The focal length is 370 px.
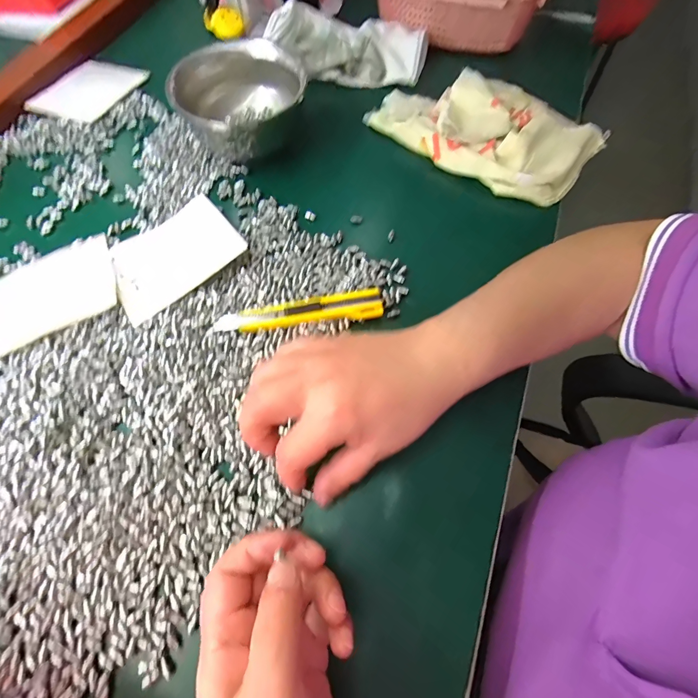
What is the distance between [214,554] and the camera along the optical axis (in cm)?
23.2

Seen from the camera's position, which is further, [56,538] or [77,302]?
[77,302]

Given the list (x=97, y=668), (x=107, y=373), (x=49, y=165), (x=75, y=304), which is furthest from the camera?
(x=49, y=165)

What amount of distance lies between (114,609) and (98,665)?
0.086ft

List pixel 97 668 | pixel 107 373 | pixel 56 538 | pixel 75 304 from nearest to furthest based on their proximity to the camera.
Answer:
1. pixel 97 668
2. pixel 56 538
3. pixel 107 373
4. pixel 75 304

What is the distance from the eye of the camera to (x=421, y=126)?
14.47 inches

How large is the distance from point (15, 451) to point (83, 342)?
0.278 feet

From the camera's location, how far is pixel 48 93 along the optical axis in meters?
0.42

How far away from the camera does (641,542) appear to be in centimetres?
19.7

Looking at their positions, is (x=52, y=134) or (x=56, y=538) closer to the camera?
(x=56, y=538)

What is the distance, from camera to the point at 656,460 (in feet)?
0.66

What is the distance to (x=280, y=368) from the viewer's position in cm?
21.4

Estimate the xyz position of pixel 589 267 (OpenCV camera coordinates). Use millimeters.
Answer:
(179, -60, 274)

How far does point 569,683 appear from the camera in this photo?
200 mm

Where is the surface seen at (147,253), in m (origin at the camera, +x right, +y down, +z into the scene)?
(-0.177, -0.085, 0.326)

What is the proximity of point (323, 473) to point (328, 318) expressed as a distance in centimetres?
12.1

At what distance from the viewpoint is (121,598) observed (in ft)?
0.73

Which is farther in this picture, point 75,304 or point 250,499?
point 75,304

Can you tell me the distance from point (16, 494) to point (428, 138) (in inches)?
17.50

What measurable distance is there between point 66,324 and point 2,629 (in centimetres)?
20.1

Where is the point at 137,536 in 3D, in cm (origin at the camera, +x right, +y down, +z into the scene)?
(-13.2, 11.8, 23.2)

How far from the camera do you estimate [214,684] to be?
0.16m

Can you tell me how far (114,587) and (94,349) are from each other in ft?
0.54
